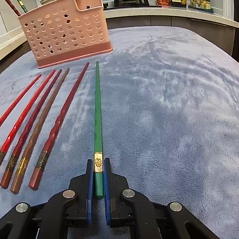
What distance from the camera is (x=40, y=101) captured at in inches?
7.95

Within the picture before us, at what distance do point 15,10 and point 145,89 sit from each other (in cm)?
33.2

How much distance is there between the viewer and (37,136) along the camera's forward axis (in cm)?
15.5

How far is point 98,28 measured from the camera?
0.897ft

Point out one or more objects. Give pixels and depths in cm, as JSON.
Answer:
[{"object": "bench", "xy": [184, 109], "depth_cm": 15.8}, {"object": "pink holder", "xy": [66, 33], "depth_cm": 26.6}, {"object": "green chopstick", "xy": [98, 109], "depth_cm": 17.3}]

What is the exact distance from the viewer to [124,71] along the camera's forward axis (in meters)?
0.232

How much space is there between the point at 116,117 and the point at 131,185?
7.6 centimetres

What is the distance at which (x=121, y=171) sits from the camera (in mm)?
118

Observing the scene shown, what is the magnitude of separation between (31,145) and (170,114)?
0.153 meters

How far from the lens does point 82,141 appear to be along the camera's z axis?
0.145 metres

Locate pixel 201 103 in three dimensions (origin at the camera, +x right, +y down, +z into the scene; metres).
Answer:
(0.099, -0.020, 0.162)

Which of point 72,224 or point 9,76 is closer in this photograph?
point 72,224

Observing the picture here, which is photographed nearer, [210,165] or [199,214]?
[199,214]

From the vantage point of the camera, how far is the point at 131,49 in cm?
30.5

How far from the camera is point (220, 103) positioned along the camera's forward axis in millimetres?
159

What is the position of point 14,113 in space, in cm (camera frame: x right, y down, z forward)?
(-16.4, -1.1, 19.8)

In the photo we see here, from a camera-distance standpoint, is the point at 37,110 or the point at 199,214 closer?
the point at 199,214

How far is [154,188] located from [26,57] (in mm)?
573
